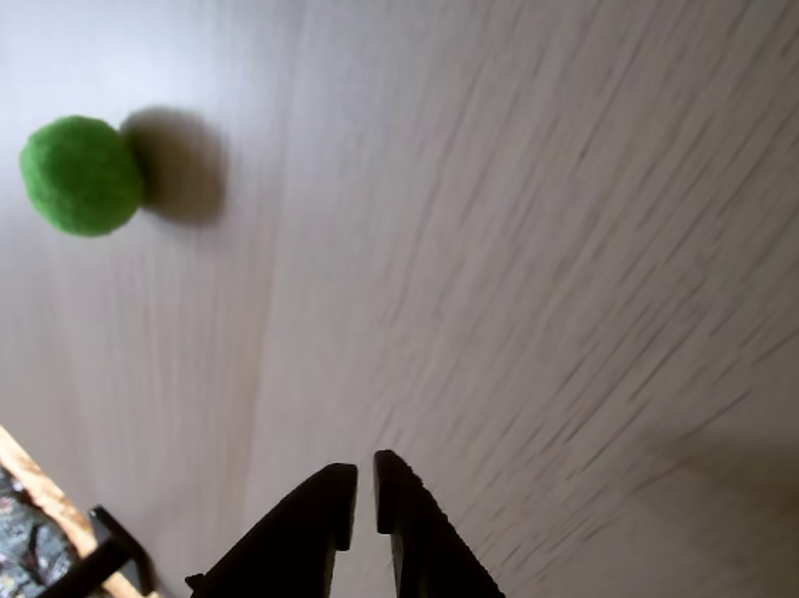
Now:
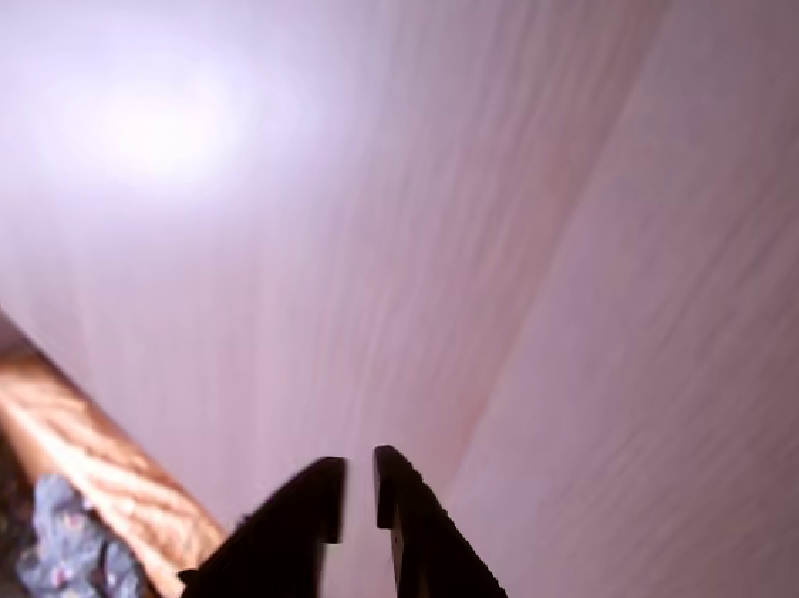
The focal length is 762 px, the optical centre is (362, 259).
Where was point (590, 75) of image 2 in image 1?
out of view
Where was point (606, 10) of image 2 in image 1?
out of view
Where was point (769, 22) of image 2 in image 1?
out of view
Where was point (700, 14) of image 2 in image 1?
out of view
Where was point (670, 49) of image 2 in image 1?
out of view
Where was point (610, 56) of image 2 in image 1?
out of view
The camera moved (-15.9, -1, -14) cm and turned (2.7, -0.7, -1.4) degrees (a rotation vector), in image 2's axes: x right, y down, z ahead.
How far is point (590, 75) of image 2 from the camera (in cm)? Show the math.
In image 1: out of view, so can't triangulate
Depth ~ 35.2 cm
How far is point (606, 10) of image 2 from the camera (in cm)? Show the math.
In image 1: out of view, so can't triangulate
Depth ~ 33.3 cm
